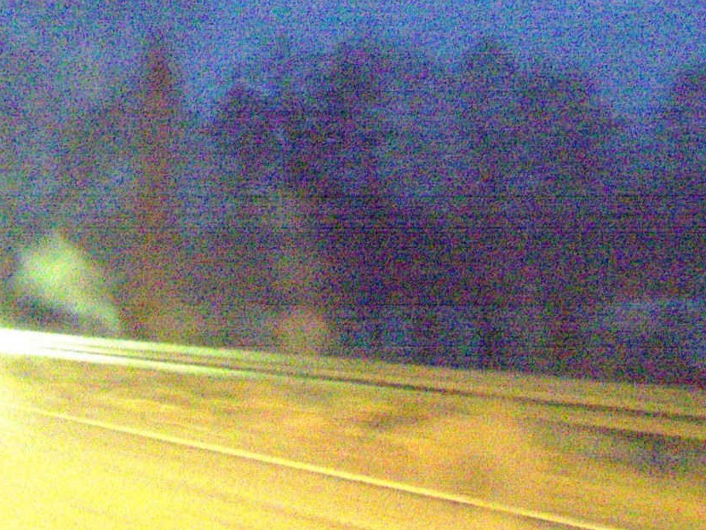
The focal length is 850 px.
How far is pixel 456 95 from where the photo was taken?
4888cm

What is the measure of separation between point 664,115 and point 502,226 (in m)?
16.9

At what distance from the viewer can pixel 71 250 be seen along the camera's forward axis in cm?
5679

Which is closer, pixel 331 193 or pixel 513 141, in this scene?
pixel 513 141

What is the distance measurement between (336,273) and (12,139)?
21.9 m

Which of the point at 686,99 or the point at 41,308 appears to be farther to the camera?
the point at 41,308

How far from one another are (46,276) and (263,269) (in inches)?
670

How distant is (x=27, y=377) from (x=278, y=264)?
156ft

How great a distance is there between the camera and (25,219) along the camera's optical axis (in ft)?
180

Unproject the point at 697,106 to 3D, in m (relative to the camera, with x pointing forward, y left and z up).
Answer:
(41.60, -16.79, 7.49)

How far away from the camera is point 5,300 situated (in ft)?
198

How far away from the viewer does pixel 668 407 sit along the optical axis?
132 ft

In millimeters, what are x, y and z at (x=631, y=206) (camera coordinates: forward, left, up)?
(27560, -8996, 1842)

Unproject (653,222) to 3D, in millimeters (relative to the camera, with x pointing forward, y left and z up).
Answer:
(29324, -10319, 1409)

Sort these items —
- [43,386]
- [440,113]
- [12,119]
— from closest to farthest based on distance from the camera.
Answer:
[43,386] < [440,113] < [12,119]

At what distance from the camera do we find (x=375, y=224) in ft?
162

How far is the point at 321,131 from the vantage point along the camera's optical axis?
46927 mm

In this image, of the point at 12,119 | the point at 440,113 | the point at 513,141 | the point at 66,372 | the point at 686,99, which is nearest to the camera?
the point at 66,372

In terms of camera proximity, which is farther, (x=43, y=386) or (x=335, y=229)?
(x=335, y=229)

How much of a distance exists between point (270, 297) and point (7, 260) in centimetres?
1657

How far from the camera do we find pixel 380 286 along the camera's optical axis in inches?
1949

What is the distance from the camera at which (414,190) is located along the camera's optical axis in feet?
179

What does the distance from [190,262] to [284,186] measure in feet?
31.3
